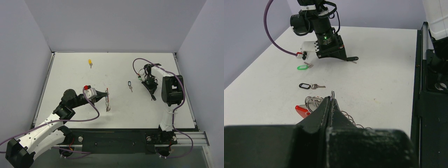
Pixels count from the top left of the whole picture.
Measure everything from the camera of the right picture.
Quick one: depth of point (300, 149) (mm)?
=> 41
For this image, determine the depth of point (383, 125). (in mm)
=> 372
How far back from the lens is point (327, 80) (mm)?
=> 509
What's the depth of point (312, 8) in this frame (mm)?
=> 354
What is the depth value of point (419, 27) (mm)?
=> 657
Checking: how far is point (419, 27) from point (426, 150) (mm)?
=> 584
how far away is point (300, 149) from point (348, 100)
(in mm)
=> 404
